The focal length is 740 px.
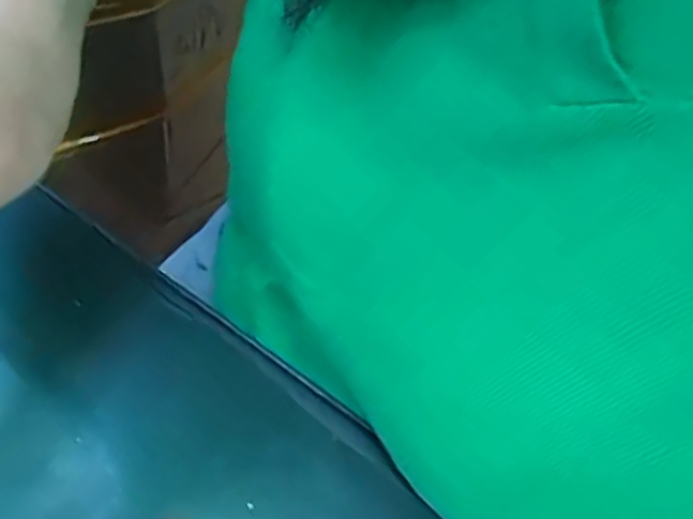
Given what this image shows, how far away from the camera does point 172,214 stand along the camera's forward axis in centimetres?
84.6

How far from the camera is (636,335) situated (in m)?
0.192

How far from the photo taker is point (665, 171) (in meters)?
0.178

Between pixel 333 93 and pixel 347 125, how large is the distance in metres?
0.011

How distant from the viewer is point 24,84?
0.206m

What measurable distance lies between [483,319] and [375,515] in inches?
4.20

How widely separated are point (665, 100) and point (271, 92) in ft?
0.382

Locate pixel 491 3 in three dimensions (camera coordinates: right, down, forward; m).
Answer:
(0.033, -0.063, 0.200)

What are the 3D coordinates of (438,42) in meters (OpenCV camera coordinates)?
(0.022, -0.057, 0.211)

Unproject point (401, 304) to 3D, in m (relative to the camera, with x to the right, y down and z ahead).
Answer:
(0.015, 0.015, 0.241)

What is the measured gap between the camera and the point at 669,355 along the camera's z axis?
0.619 feet

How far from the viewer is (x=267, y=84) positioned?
0.244m

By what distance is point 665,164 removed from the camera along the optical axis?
0.177 m

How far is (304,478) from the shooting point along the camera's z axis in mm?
287

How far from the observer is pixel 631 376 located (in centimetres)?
19.7
